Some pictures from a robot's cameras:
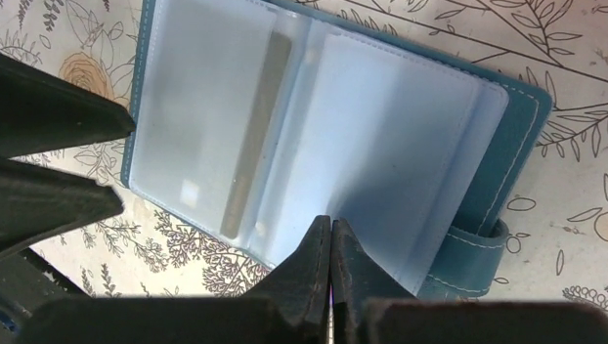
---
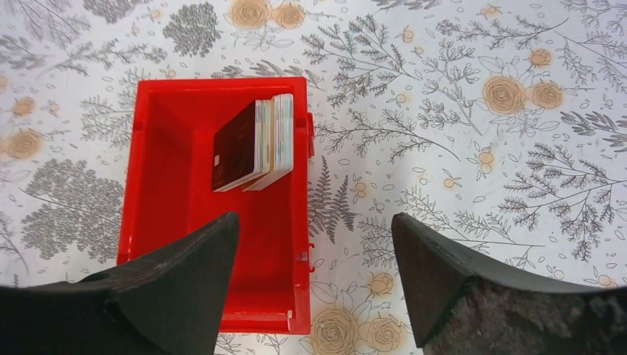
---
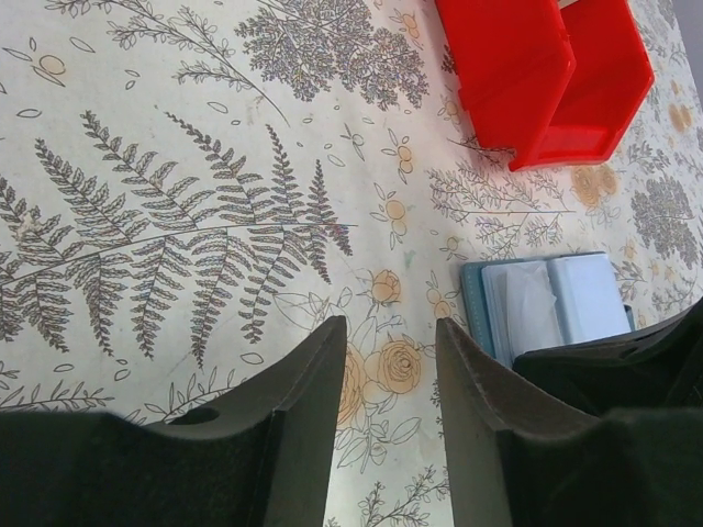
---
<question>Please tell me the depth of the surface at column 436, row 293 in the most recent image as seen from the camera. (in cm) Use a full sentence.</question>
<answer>The camera is separated from the surface at column 436, row 293 in the most recent image by 25.6 centimeters.</answer>
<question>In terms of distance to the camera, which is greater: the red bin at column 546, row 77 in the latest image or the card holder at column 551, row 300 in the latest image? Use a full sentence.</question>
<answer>Of the two, the red bin at column 546, row 77 in the latest image and the card holder at column 551, row 300 in the latest image, the farther is the card holder.</answer>
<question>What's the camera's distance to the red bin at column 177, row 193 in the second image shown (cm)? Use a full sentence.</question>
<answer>The red bin at column 177, row 193 in the second image shown is at a depth of 26.0 centimeters.</answer>
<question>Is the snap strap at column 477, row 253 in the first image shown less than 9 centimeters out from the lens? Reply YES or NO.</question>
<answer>NO.</answer>
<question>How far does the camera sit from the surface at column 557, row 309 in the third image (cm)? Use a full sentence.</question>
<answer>The depth of the surface at column 557, row 309 in the third image is 29.4 centimeters.</answer>
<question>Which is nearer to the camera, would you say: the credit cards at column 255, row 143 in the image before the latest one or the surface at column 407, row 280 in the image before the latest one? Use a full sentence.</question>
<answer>Looking at the credit cards at column 255, row 143 in the image before the latest one and the surface at column 407, row 280 in the image before the latest one, what sits nearer the lens is the surface at column 407, row 280 in the image before the latest one.</answer>
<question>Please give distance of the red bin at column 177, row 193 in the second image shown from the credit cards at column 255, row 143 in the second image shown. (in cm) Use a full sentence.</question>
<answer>A string stretched from the red bin at column 177, row 193 in the second image shown to the credit cards at column 255, row 143 in the second image shown would measure 8.9 centimeters.</answer>
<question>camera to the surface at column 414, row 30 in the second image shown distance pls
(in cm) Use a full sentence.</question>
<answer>The surface at column 414, row 30 in the second image shown appears at a camera distance of 31.5 centimeters.</answer>
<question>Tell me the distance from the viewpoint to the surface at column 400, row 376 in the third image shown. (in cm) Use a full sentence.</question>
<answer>From the lens, the surface at column 400, row 376 in the third image shown is about 23.0 centimeters away.</answer>
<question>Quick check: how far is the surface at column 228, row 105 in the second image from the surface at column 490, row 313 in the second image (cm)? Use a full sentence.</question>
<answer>Measured point to point, the surface at column 228, row 105 in the second image and the surface at column 490, row 313 in the second image are 22.2 centimeters apart.</answer>
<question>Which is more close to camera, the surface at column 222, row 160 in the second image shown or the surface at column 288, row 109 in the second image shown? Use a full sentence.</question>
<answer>Of the surface at column 222, row 160 in the second image shown and the surface at column 288, row 109 in the second image shown, the one in front from the camera's view is the surface at column 288, row 109 in the second image shown.</answer>
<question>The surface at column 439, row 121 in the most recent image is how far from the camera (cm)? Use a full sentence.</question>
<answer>The distance from the camera to the surface at column 439, row 121 in the most recent image is 29.1 centimeters.</answer>
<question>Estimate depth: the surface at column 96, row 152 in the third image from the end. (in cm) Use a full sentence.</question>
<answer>The surface at column 96, row 152 in the third image from the end has a depth from the camera of 22.3 centimeters.</answer>
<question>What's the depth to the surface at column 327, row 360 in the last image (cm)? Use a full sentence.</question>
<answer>The scene depth at the surface at column 327, row 360 in the last image is 11.3 centimeters.</answer>
